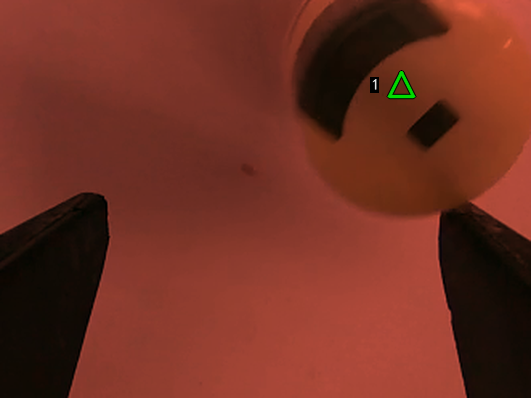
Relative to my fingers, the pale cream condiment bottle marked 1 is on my right.
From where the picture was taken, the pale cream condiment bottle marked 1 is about 12 centimeters away.
